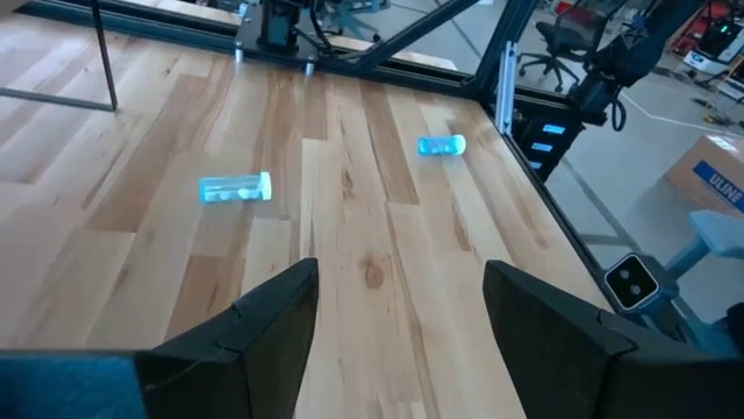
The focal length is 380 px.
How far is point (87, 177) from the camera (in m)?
0.33
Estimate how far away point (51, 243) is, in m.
0.28
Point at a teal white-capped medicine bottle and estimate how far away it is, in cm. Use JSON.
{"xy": [435, 146], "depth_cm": 50.2}
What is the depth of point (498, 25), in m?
0.61
